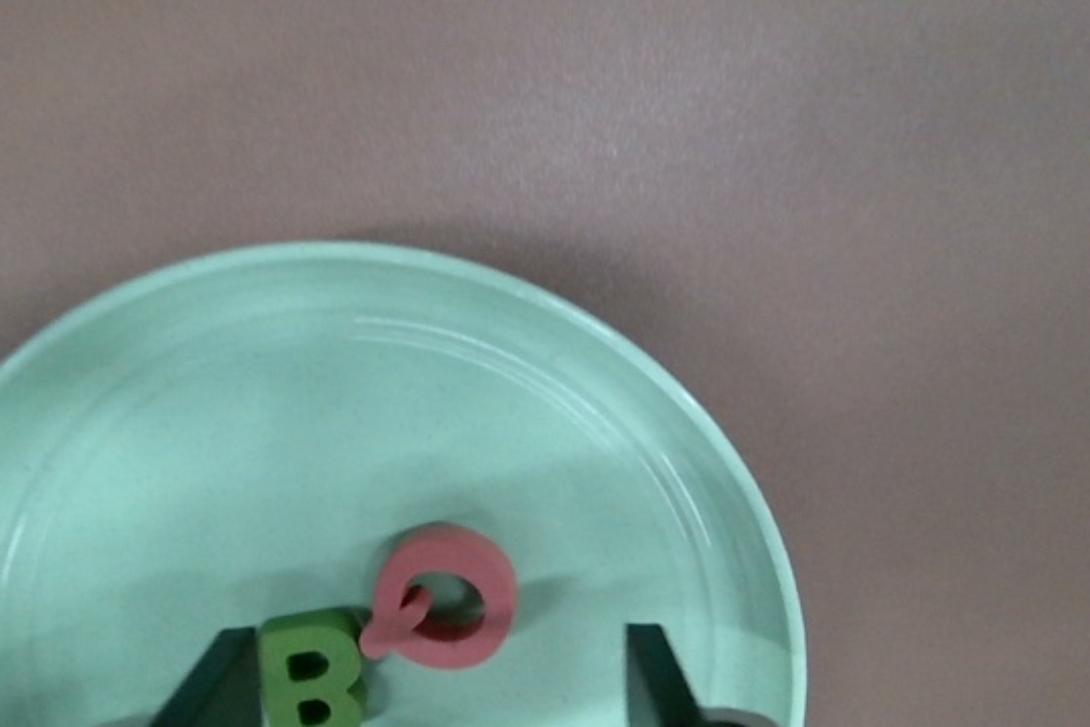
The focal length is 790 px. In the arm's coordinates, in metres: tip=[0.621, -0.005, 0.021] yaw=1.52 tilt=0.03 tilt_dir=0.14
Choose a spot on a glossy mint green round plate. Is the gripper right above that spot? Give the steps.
Glossy mint green round plate: pixel (201, 456)
Going straight down, the gripper lands at: (444, 625)
Offset right in the image ≈ -0.053 m
Offset up in the image ≈ 0.038 m
Image right, in the arm's axes = (cos(yaw), sin(yaw)) = (cos(1.52), sin(1.52)) = (0.051, 0.999)
Image up, in the arm's axes = (-sin(yaw), cos(yaw)) = (-0.999, 0.051)
Move = offset right × image right + offset up × image up = -0.053 × (0.051, 0.999) + 0.038 × (-0.999, 0.051) = (-0.041, -0.051) m
Target = tip + move = (0.621, -0.005) + (-0.041, -0.051) = (0.580, -0.056) m
Length of the move = √((-0.041)² + (-0.051)²) = 0.065 m
Lined up (within 0.02 m)? 0.065 ≥ 0.02, so no
